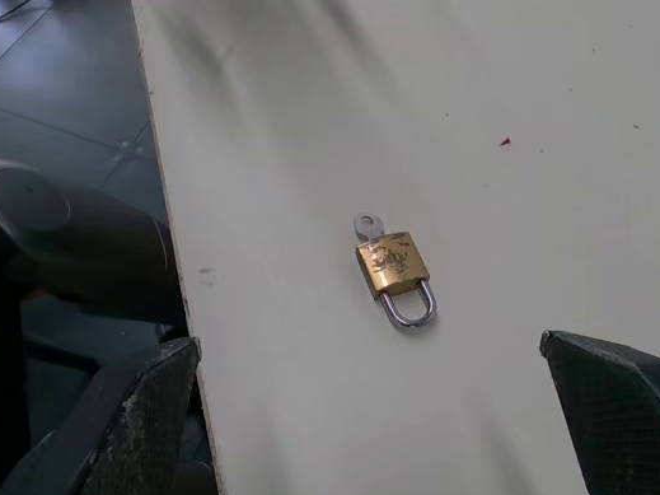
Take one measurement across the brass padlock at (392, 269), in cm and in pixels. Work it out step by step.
Physical size ≈ 2.4 cm
Edge pixels: (367, 280), (420, 258)
Size in pixels = √((420 - 367)² + (280 - 258)²) = 57 px
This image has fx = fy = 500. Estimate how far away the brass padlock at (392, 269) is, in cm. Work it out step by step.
Distance from the camera = focal length × physical size / size in pixels = 500 × 2.4 / 57 = 21.1 cm
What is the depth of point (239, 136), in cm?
24.7
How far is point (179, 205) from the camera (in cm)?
22.8
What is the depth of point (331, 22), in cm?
28.0
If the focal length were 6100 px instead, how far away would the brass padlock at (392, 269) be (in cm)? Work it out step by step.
Distance from the camera = focal length × physical size / size in pixels = 6100 × 2.4 / 57 = 256.8 cm
